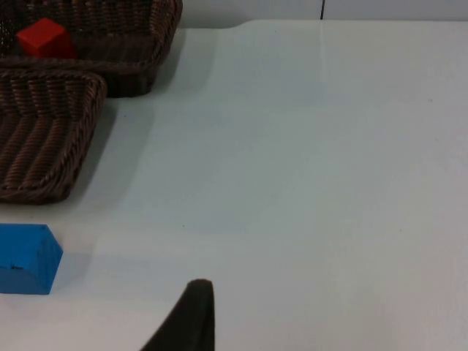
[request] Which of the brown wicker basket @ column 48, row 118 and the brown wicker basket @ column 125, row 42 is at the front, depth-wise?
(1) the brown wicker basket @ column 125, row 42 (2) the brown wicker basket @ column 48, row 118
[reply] 2
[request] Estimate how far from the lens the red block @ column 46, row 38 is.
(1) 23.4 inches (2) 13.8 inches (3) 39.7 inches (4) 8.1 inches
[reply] 1
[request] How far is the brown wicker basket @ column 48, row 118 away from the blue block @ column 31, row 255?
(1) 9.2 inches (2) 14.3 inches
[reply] 1
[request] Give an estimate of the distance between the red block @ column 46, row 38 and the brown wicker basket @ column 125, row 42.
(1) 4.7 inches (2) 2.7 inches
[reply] 1
